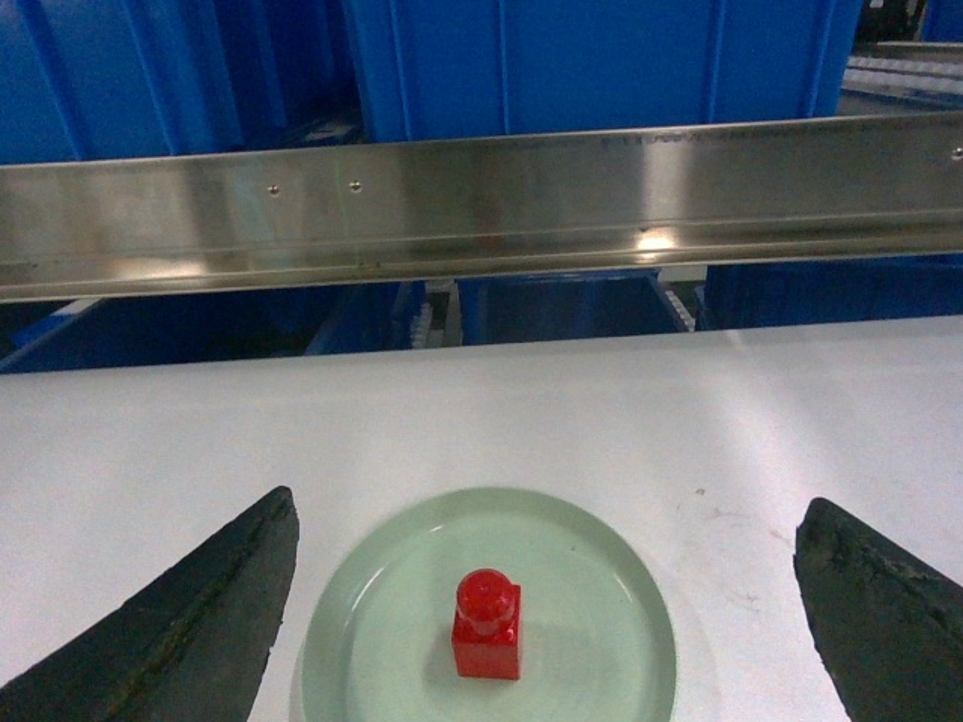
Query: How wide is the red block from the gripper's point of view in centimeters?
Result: I'd say 3.1 cm.
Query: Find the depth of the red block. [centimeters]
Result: That's 27.1 cm.
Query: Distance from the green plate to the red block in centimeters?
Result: 8.3 cm or so.
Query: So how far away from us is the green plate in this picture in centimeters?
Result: Around 32.4 cm.
